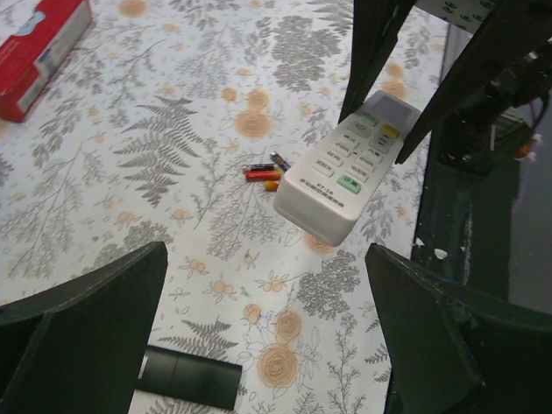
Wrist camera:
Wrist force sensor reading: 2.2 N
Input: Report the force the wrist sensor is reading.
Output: The wrist force sensor is reading 2.2 N.
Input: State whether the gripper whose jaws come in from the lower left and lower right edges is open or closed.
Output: The gripper is open, with its two jaws spread well apart.
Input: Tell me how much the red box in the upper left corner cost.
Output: I can't tell what the red box cost from a photo.
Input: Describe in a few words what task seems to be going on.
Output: Handling a remote control, possibly changing its batteries.
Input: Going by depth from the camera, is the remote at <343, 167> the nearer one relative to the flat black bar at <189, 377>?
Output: Yes
